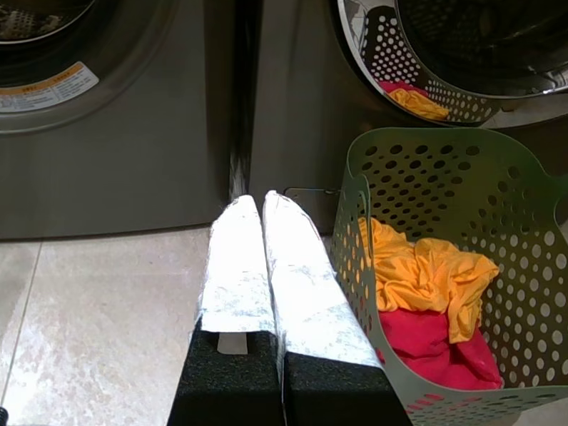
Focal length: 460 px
mustard yellow-orange cloth garment in frame: true
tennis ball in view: false
camera range to the spot at x=0, y=251: 83.4 cm
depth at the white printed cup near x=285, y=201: can't see any white printed cup
the spot at x=417, y=320 z distance from camera: 70.8 cm
